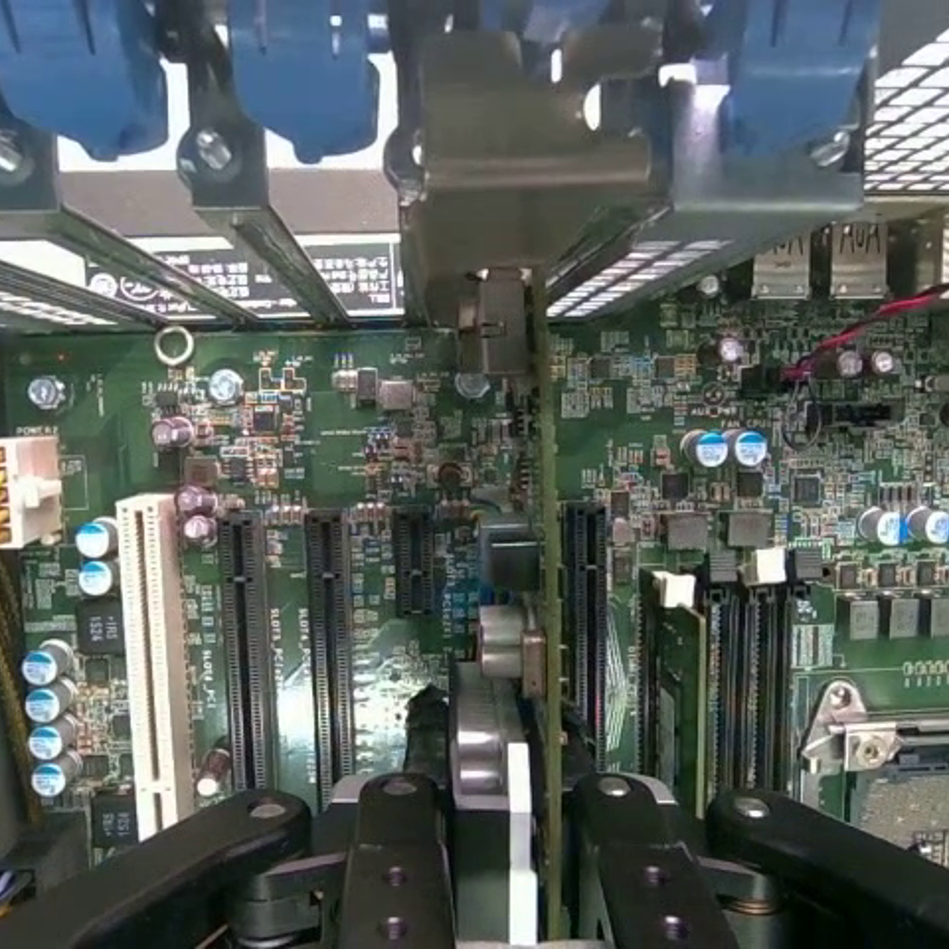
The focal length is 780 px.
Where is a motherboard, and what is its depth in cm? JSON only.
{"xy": [770, 493], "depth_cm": 19.2}
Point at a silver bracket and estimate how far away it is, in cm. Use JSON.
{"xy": [532, 159], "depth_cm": 7.4}
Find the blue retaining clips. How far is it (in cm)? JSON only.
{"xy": [295, 78], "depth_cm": 6.5}
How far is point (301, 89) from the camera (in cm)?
6.6
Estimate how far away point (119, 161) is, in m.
0.07
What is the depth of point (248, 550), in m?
0.18
